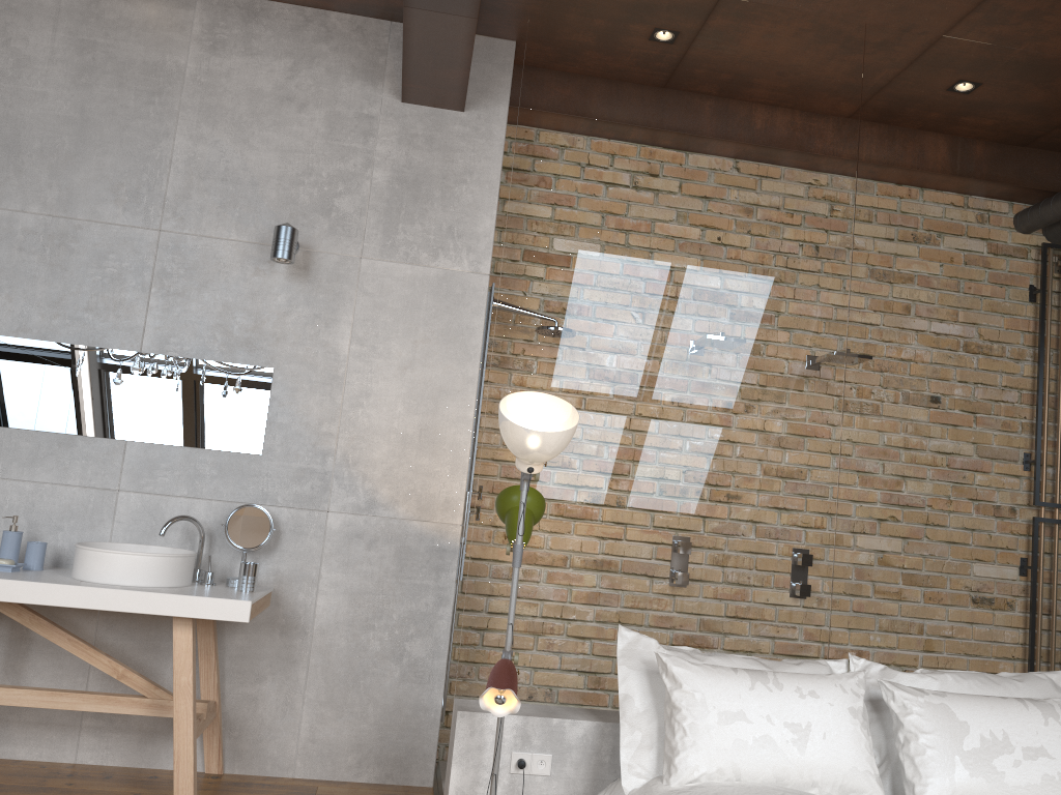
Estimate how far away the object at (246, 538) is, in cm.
378.3
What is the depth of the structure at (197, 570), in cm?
373.6
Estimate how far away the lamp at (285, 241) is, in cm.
394.8
